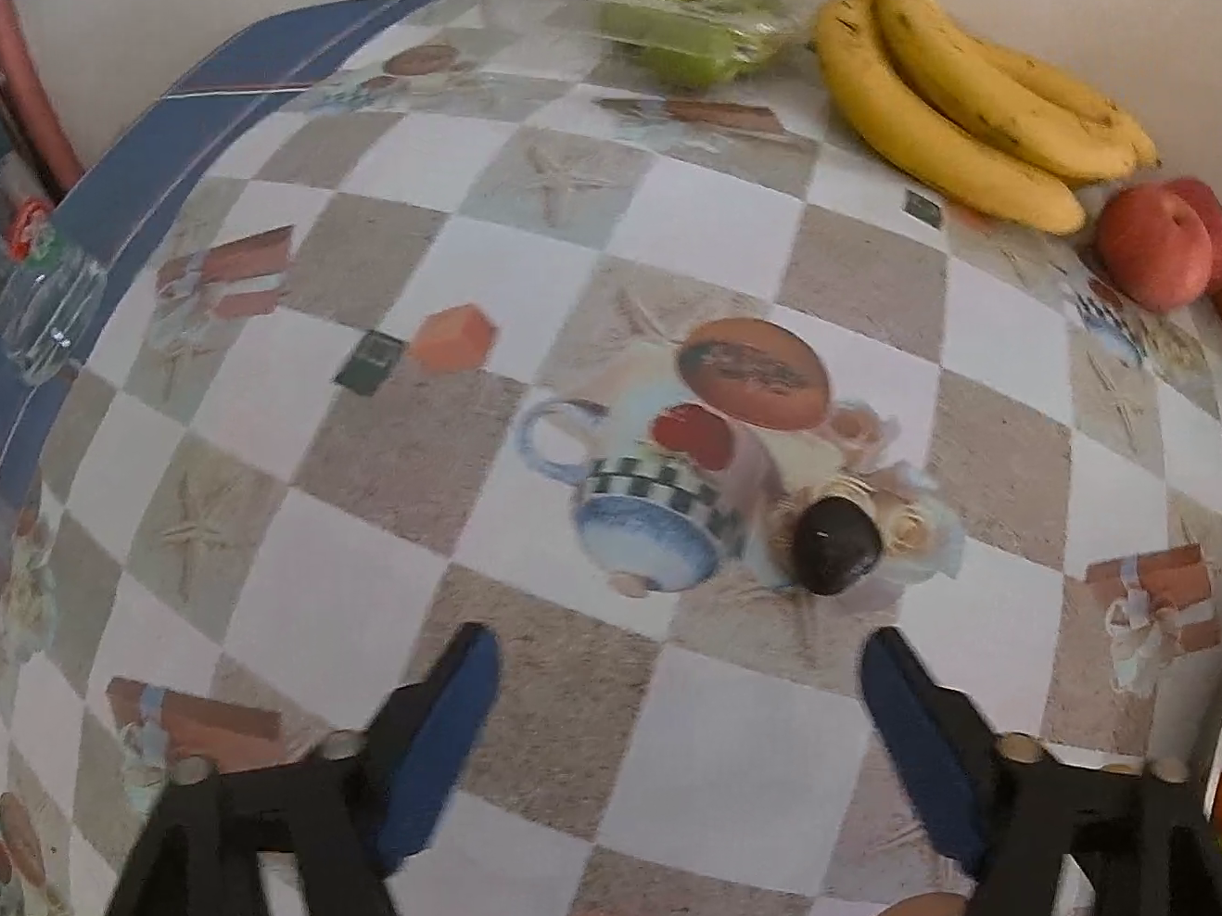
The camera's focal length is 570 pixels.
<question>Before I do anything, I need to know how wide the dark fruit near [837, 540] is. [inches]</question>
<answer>1.0 inches.</answer>
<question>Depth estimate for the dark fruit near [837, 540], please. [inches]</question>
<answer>5.8 inches.</answer>
